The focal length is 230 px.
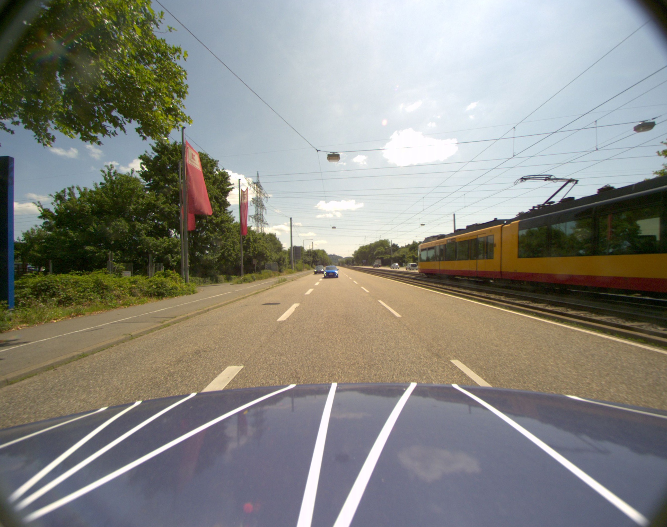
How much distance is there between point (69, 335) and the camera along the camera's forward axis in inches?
233

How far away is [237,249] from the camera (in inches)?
1154

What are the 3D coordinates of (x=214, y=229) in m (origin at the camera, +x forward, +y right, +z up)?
(24.38, -12.50, 3.85)

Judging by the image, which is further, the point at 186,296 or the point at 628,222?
the point at 186,296

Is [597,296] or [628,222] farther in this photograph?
[597,296]

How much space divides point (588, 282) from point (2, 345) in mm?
16271

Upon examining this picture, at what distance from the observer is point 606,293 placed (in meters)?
7.65

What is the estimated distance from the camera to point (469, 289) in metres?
13.3

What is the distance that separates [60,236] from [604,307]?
93.0ft

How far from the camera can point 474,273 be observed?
14409mm

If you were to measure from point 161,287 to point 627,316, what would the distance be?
17.5m

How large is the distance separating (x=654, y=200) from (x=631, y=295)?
2.78m

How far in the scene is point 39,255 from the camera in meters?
15.3

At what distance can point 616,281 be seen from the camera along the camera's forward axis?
715cm

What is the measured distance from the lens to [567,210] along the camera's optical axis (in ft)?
29.2

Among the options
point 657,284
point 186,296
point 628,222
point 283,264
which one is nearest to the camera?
point 657,284

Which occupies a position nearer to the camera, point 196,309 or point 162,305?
point 196,309

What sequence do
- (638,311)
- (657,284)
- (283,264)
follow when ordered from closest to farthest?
(657,284) → (638,311) → (283,264)

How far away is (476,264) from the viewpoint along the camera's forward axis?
14.3 metres

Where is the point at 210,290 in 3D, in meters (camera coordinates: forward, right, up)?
(15.99, -8.46, -1.69)

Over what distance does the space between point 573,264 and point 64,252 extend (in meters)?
27.9

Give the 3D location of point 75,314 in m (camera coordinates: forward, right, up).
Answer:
(7.48, -8.29, -1.54)

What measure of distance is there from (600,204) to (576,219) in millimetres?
728
